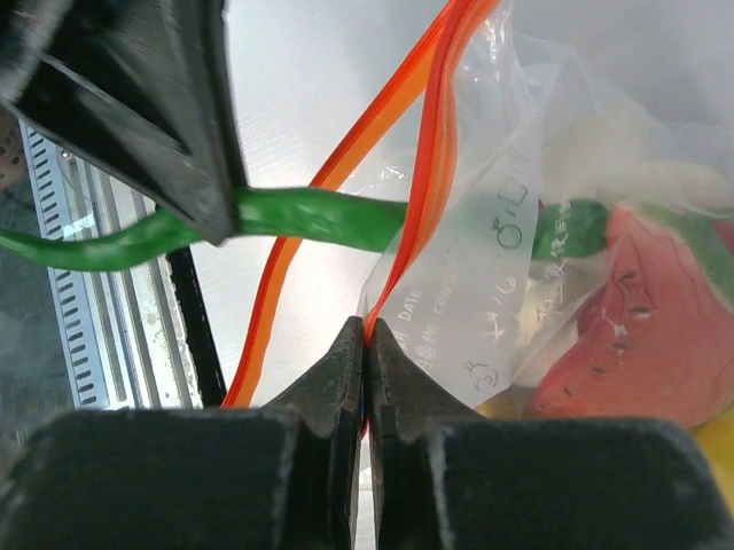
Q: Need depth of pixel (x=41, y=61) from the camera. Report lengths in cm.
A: Roughly 13.6 centimeters.
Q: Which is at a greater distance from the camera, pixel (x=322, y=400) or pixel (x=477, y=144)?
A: Pixel (x=477, y=144).
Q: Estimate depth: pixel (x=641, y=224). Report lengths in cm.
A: Roughly 23.8 centimeters.
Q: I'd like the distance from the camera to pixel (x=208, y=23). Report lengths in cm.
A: Roughly 15.1 centimeters.
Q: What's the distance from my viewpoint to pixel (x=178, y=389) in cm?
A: Roughly 34.2 centimeters.
